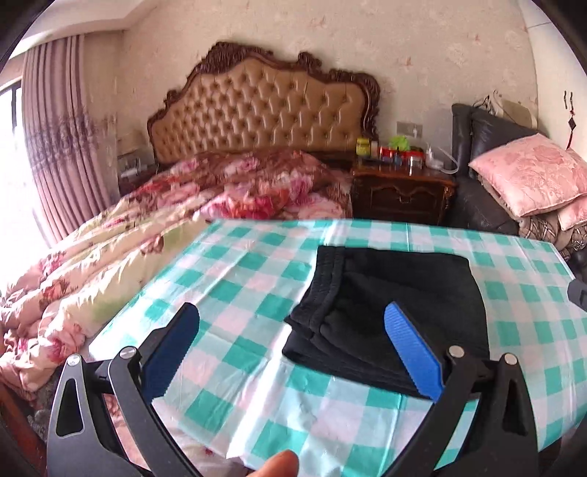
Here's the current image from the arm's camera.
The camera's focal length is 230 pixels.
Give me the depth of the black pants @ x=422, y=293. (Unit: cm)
28.1 centimeters
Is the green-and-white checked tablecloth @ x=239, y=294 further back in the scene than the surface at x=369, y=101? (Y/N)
N
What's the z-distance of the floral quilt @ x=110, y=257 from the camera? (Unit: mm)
672 millimeters
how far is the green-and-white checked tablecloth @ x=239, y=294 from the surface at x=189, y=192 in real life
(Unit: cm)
89.7 centimeters
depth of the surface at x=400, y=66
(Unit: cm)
98.6 centimeters
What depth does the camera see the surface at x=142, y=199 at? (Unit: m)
1.096 meters
